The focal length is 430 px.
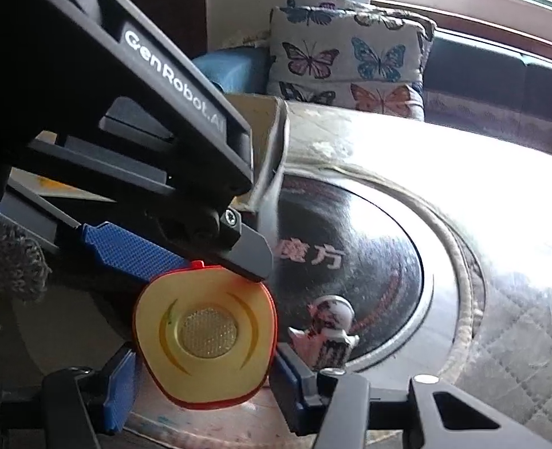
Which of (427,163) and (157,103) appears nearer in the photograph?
(157,103)

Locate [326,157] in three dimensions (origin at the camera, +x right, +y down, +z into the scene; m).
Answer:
(0.053, -0.069, 0.436)

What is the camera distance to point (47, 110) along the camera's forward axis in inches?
2.91

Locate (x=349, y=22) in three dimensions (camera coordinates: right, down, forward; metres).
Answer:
(0.302, -0.765, 1.488)

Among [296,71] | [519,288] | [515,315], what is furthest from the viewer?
[296,71]

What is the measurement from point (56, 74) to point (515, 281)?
31.2cm

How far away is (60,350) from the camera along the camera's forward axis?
199mm

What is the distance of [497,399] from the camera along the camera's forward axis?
0.192m

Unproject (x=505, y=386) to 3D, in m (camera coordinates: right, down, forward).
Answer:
(0.130, 0.085, 0.199)

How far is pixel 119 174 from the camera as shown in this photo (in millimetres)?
103

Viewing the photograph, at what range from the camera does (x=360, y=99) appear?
4.966 ft

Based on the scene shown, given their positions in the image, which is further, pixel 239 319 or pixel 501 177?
pixel 501 177

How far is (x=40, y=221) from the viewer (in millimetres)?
137

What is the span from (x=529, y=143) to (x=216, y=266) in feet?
6.318

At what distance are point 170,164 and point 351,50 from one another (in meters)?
1.584

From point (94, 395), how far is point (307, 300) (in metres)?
0.184

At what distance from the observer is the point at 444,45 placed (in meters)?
1.616

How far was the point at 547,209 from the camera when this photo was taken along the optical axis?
383mm

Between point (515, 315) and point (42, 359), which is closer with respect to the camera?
point (42, 359)

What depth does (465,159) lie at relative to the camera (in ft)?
1.526

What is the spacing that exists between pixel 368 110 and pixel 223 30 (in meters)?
0.898

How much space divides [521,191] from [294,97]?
1244 millimetres

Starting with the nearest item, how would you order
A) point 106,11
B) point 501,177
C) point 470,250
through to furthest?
1. point 106,11
2. point 470,250
3. point 501,177
